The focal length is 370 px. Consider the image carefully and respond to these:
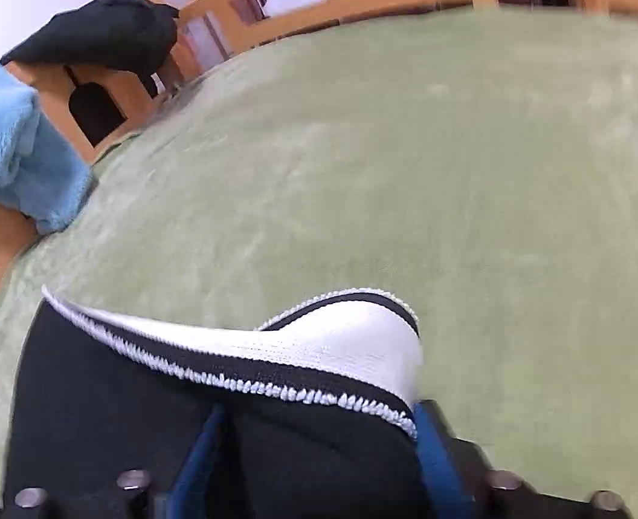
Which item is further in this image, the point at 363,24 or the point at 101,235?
the point at 363,24

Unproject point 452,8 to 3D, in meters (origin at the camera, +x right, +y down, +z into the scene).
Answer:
(0.302, -0.596, 0.684)

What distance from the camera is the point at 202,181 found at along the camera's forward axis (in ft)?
1.527

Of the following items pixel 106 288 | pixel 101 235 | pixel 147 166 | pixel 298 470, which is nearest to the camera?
pixel 298 470

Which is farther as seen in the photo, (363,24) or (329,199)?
(363,24)

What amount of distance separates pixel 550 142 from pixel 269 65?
689 millimetres

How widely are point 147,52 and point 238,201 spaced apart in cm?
63.2

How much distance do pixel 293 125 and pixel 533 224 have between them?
34.6cm

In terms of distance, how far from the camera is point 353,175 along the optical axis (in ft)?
1.118

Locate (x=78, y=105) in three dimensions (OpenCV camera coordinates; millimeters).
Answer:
(-615, -425, 766)

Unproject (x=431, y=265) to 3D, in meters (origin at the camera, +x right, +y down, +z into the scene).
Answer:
(0.072, 0.003, 0.233)

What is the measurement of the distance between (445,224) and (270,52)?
811 millimetres

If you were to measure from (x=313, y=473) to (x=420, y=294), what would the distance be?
145 mm

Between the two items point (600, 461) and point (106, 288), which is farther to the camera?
point (106, 288)

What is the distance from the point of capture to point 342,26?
2.645 ft

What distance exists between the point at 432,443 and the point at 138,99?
113.1cm

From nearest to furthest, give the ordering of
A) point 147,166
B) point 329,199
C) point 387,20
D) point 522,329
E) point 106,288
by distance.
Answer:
point 522,329 < point 329,199 < point 106,288 < point 147,166 < point 387,20

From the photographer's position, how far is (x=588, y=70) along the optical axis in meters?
0.362

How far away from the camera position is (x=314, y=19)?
0.828m

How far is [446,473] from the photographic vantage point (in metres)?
0.072

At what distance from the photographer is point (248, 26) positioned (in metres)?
0.884

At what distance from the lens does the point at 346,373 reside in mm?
105

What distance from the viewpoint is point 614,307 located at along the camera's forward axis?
163mm
